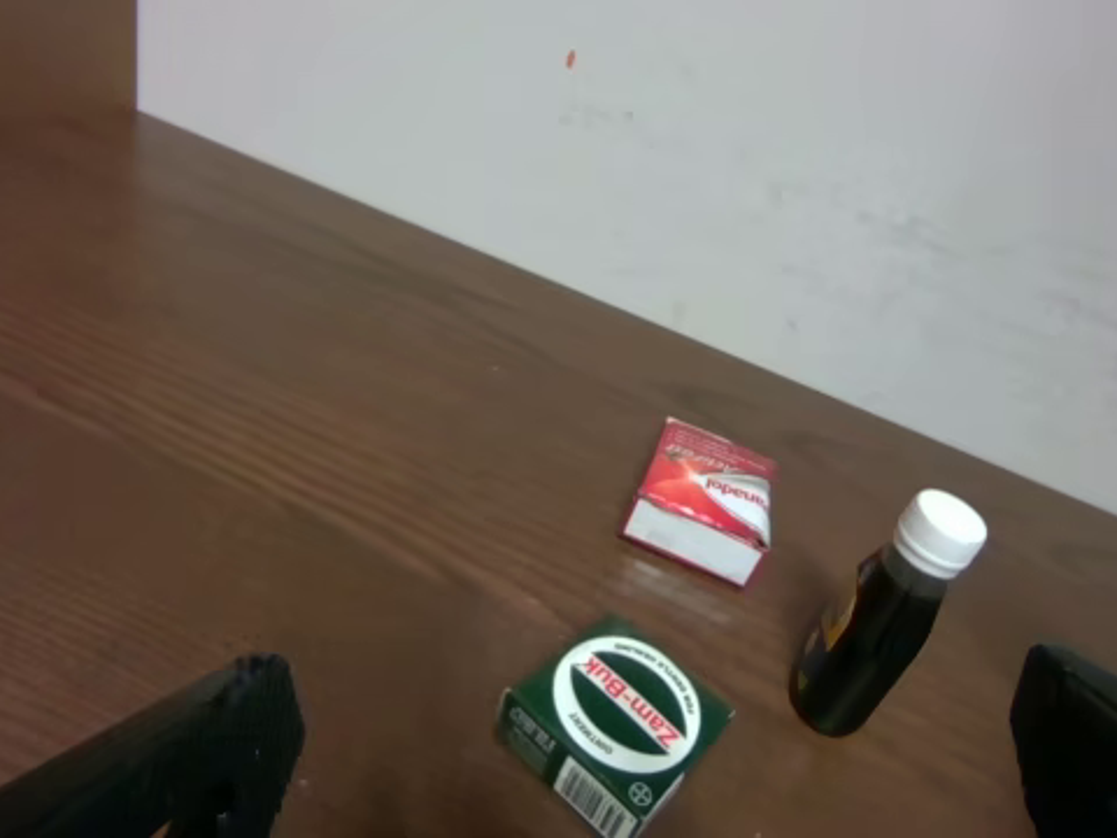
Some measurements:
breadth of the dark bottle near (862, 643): 1.3 in
